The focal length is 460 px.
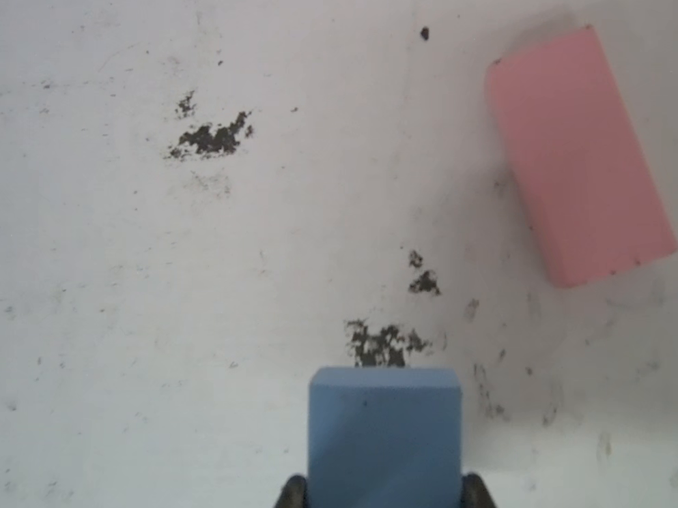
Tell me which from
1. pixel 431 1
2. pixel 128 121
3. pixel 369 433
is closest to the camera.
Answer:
pixel 369 433

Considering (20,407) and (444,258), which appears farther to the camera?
(20,407)

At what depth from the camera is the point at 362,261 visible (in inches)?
5.46

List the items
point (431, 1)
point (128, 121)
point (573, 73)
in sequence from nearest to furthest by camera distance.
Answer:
point (573, 73), point (431, 1), point (128, 121)

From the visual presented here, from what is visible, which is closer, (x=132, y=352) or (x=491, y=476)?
(x=491, y=476)

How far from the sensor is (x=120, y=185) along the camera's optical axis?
6.25 inches

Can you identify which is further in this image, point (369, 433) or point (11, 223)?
point (11, 223)

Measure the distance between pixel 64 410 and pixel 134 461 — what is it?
0.029 m

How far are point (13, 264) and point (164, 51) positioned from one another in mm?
84

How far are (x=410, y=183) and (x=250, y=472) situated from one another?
0.308 feet

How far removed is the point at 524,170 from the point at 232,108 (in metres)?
0.093

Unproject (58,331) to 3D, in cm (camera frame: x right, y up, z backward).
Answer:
(-9.0, -2.3, -16.1)

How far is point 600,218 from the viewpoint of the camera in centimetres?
11.1

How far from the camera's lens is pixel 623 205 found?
0.361ft

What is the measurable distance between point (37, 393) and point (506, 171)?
0.162 m

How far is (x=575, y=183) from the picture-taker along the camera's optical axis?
11.3 cm

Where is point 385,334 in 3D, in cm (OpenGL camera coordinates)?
(1.5, -2.2, -13.6)

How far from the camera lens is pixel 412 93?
0.138m

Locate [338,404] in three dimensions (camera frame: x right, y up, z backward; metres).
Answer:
(0.000, -0.026, -0.086)

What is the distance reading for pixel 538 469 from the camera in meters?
0.124

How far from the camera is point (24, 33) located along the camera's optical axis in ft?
0.561

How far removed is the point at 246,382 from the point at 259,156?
66mm

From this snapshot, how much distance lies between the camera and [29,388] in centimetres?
16.2
